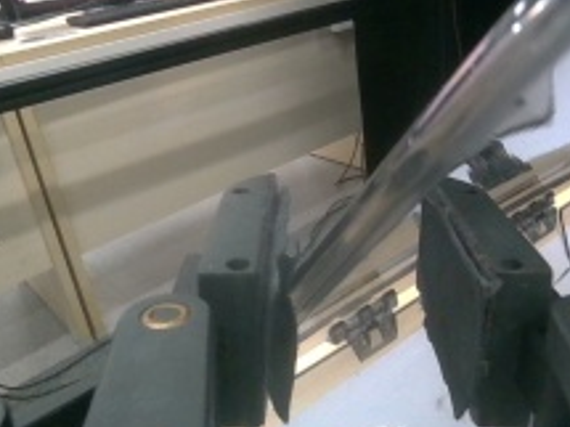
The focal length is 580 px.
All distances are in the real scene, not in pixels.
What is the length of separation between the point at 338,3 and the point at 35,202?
78.3 centimetres

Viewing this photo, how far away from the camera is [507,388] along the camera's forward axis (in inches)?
3.03

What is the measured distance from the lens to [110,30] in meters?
1.241

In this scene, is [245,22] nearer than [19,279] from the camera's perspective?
Yes

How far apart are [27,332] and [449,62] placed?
1.255 metres

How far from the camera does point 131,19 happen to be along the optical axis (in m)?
1.326

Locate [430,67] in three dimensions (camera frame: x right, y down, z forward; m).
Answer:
(0.348, -0.349, 1.351)

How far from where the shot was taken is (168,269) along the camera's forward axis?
1.704 m

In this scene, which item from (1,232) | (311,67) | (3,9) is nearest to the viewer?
(1,232)

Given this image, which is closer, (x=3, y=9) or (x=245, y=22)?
(x=245, y=22)

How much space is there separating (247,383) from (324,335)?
0.111 m

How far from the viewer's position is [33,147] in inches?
48.53

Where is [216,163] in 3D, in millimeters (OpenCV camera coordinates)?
(-185, -137, 1551)

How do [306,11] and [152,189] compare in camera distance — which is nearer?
[306,11]

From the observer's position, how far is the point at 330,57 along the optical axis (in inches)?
65.88

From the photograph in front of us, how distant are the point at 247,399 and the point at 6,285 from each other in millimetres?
1350

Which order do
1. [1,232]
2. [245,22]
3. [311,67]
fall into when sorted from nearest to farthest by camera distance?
[245,22], [1,232], [311,67]

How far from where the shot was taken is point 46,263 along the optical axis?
52.40 inches

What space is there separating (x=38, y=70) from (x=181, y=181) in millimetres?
625

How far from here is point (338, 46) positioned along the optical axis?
5.513 ft

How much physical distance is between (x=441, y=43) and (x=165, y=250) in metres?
1.007

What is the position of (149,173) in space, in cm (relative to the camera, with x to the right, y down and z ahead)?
(-33.7, -10.1, 143.8)

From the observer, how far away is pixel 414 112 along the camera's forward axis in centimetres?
140.8
